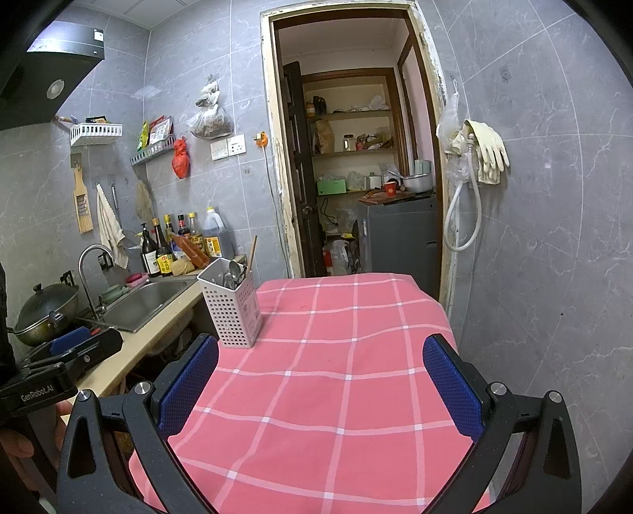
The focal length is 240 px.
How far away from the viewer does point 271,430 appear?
264 mm

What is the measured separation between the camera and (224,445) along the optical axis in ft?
0.779

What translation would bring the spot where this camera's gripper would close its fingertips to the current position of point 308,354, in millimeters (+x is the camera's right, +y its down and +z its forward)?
(-18, 129, 310)

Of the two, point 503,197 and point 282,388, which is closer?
point 282,388

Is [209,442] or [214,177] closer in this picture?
[209,442]

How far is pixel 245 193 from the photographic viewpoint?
39.53 inches

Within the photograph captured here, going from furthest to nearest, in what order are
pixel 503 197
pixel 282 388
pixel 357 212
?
1. pixel 357 212
2. pixel 503 197
3. pixel 282 388

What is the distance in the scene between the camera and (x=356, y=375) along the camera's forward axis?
36.6 cm

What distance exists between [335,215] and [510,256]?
5.701 feet

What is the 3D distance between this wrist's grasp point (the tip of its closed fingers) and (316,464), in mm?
210

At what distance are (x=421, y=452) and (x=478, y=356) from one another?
94.5 centimetres

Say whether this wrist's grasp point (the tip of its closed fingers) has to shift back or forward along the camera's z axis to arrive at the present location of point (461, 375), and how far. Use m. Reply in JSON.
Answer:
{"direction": "back", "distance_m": 0.056}

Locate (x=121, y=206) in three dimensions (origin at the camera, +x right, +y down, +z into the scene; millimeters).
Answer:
(-942, -285, 861)

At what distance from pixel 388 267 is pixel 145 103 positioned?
1.737 metres

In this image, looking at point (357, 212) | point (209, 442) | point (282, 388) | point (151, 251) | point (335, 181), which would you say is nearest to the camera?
point (209, 442)

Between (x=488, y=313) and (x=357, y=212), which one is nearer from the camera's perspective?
(x=488, y=313)

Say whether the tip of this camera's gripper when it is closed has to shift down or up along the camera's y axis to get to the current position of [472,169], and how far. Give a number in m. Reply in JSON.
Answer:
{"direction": "up", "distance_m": 0.387}

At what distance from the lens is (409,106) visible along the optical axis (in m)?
1.619

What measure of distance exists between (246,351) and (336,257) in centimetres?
154.8

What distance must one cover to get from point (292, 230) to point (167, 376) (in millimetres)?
1003

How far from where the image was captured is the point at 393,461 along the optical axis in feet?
0.672

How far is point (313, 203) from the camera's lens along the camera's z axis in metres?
1.852

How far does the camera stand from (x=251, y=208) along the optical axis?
1027 mm

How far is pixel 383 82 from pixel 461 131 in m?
1.627

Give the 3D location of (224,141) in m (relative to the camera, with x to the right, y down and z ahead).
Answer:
(-0.414, -0.551, 0.920)

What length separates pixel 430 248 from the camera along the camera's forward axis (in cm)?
136.0

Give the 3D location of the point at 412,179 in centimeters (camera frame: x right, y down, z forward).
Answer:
(58.6, -54.1, 136.6)
